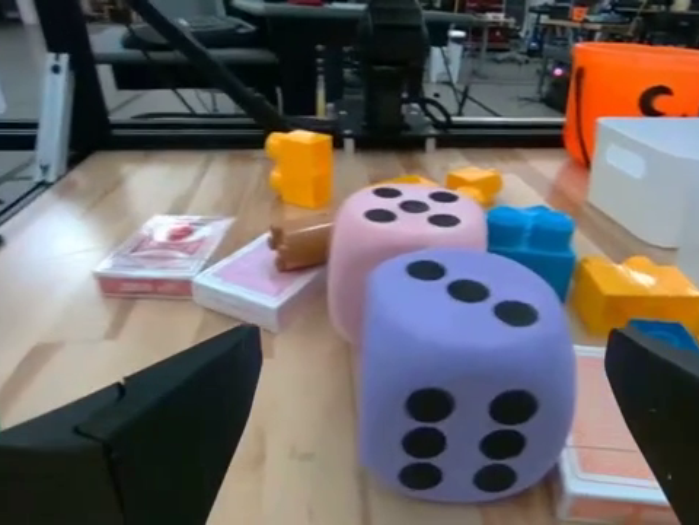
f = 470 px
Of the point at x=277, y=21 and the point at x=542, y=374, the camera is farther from the point at x=277, y=21.
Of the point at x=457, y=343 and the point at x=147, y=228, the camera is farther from the point at x=147, y=228.
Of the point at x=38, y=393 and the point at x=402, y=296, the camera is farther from the point at x=38, y=393.
